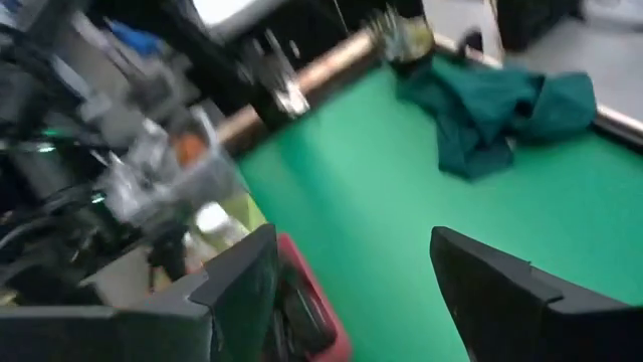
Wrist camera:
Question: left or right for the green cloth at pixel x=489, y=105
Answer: Right for the green cloth at pixel x=489, y=105.

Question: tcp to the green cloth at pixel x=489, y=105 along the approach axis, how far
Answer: About 37.9 centimeters.

